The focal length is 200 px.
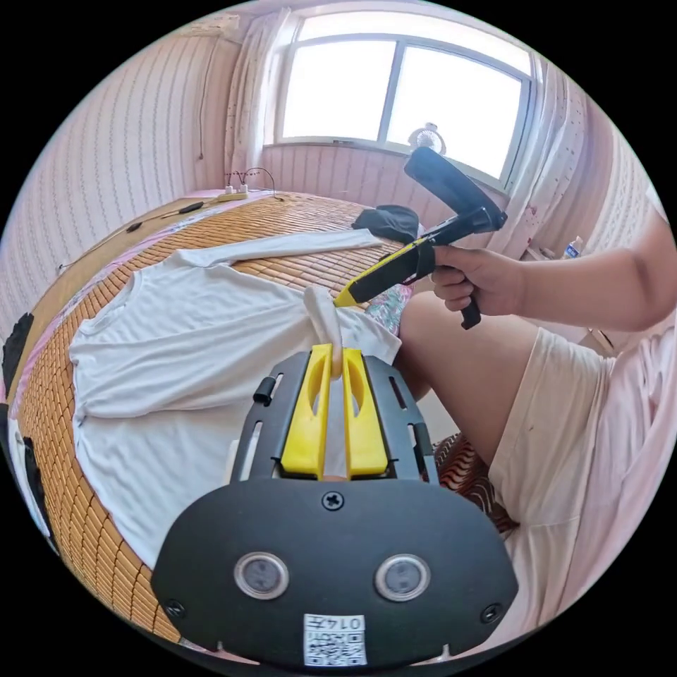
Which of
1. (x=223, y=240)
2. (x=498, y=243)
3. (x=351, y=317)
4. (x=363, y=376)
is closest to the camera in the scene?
(x=363, y=376)

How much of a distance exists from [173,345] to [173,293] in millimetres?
175

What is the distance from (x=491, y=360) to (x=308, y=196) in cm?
124.6

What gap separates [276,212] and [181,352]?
0.77 meters

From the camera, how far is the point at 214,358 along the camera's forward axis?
0.838ft

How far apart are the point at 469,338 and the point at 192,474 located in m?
0.41

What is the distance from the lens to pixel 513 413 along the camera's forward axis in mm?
183

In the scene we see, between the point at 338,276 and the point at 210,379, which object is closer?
the point at 210,379

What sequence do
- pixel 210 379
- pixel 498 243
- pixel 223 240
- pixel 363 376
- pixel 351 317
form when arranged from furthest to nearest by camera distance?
1. pixel 498 243
2. pixel 223 240
3. pixel 351 317
4. pixel 210 379
5. pixel 363 376

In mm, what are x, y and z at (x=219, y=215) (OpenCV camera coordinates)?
(-565, -595, 691)

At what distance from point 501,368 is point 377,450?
25.4 cm

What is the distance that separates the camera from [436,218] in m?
1.28

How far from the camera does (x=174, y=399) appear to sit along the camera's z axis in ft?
0.67

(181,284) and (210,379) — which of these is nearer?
(210,379)

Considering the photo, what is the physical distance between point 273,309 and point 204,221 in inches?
29.93

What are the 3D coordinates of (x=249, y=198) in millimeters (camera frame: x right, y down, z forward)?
(-554, -875, 917)

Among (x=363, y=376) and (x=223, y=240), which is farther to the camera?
(x=223, y=240)

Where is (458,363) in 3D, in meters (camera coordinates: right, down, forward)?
(0.181, 0.029, 0.280)

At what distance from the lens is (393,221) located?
644 millimetres

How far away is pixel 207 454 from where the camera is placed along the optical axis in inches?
7.00

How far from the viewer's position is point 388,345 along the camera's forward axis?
1.117ft

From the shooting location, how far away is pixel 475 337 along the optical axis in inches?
10.29

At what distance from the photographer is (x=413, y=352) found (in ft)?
1.17
